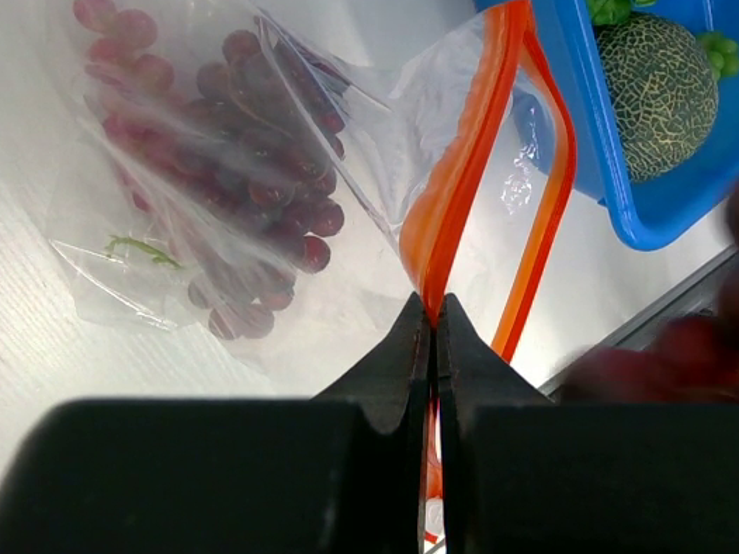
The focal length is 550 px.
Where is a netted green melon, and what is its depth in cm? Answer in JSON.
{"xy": [656, 93], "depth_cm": 33.9}
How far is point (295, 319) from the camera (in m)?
0.370
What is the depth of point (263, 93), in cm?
32.8
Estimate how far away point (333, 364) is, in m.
0.395
